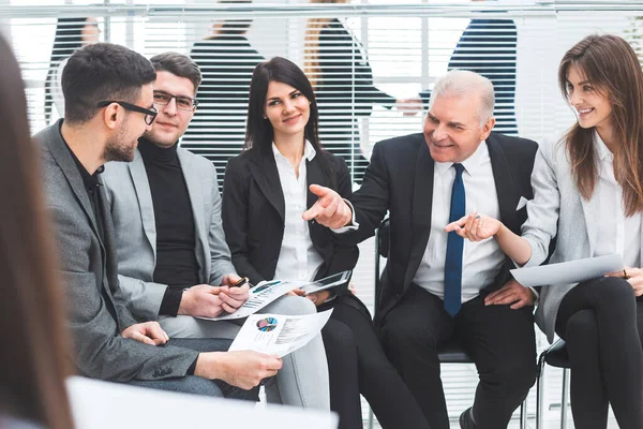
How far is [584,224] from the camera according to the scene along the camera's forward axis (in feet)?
8.15

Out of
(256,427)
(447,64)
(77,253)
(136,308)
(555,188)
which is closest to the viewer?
(256,427)

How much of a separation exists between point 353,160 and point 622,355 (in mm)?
1545

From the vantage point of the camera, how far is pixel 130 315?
2076 mm

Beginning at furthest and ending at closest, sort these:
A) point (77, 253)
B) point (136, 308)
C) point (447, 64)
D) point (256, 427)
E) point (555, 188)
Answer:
point (447, 64) > point (555, 188) > point (136, 308) > point (77, 253) > point (256, 427)

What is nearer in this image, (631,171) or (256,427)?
(256,427)

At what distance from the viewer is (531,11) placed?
3.36m

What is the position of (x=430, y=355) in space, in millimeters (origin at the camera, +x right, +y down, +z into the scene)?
(346, 448, 2387)

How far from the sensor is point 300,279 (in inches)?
102

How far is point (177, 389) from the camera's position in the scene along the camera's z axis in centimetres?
185

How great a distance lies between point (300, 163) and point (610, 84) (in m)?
1.08

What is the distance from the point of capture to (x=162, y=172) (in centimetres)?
247

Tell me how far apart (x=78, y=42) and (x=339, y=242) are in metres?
1.62

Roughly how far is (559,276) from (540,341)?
121cm

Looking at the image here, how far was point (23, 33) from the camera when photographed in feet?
10.9

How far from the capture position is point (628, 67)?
95.9 inches

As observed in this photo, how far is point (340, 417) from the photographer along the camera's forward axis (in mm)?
2221

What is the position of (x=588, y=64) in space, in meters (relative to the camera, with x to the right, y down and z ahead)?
(0.87, -0.49, 2.44)

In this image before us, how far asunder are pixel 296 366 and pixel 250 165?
0.80 metres

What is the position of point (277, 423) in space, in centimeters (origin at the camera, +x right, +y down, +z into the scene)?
(-4, 20, 71)

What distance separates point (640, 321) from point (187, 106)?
1613mm

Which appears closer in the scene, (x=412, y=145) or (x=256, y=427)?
(x=256, y=427)
